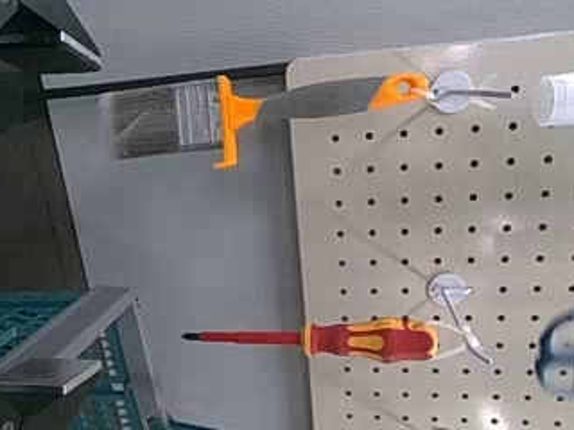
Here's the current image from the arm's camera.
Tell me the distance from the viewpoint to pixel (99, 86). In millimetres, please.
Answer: 365 mm.
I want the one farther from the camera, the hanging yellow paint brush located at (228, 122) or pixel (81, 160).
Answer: Pixel (81, 160).
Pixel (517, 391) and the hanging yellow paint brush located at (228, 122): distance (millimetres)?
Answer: 370 mm.
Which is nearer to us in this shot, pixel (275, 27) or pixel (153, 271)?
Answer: Pixel (275, 27).
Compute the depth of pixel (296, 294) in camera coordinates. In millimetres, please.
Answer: 415 mm.
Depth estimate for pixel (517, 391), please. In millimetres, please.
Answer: 372 mm.
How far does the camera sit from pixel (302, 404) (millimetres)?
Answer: 449 mm.
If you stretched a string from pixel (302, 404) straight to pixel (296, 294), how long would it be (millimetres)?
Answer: 140 mm.
